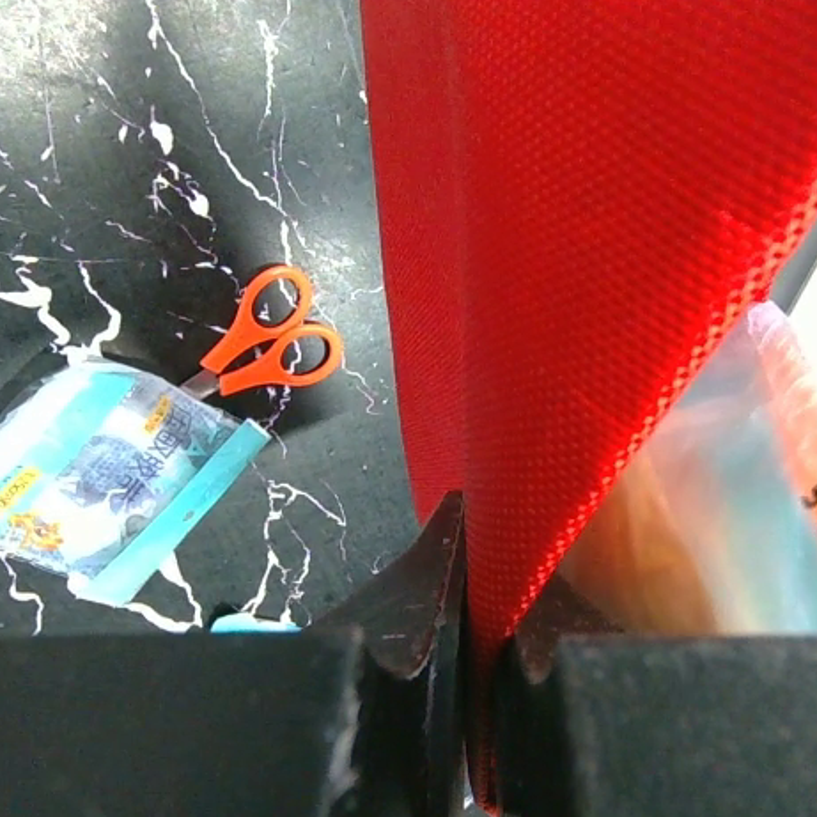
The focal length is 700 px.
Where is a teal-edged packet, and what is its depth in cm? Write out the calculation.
Pixel: (96, 474)
Edges: (19, 558), (171, 385)
Size in the image = sqrt((171 - 19)^2 + (558 - 385)^2) = 230 px
True size: about 7.1 cm
Distance from the camera = focal length * true size / size in the image = 700 * 7.1 / 230 = 21.6 cm
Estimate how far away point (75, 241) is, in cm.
20.5
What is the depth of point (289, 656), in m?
0.03
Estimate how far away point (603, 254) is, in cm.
6.6
